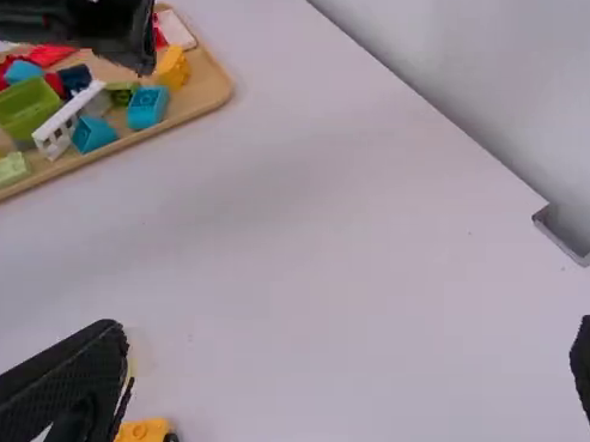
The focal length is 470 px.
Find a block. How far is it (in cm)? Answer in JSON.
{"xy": [147, 109], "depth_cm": 52.6}
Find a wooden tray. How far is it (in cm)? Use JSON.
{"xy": [208, 89], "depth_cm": 57.8}
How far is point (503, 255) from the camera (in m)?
0.42
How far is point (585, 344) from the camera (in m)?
0.09
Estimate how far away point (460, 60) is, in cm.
51.4
